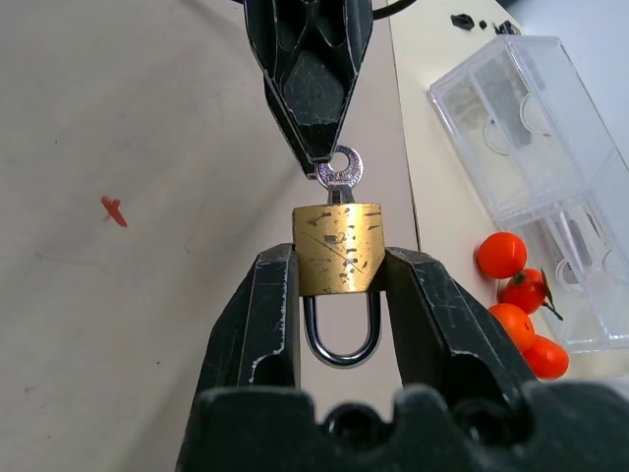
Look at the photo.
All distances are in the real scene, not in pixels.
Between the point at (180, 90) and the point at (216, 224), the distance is 0.078 m.
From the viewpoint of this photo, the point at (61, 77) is 0.174 m away.
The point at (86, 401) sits 0.140 m from the camera.
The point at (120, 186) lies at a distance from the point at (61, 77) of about 0.056 m.
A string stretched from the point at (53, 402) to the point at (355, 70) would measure 0.149 m.
